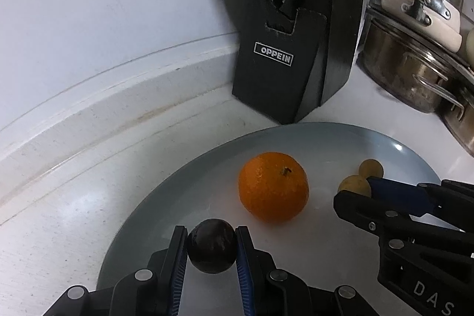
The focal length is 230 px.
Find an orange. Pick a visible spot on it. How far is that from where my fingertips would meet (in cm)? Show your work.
Where the fingertips would meet: at (210, 234), depth ≈ 13.1 cm
Orange: at (271, 181), depth ≈ 12.9 cm
Ahead = object depth - fingertip depth = 12.9 - 13.1 = -0.2 cm
Right of the fingertips ≈ 3.6 cm
Down from the fingertips ≈ -3.1 cm
Distance = sqrt(ahead^2 + right^2 + down^2) = sqrt((-0.2)^2 + 3.6^2 + (-3.1)^2) = 4.8 cm
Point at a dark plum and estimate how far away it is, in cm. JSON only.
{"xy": [212, 246], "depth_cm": 10.2}
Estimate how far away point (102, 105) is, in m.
0.191
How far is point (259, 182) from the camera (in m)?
0.131
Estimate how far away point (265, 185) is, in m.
0.130
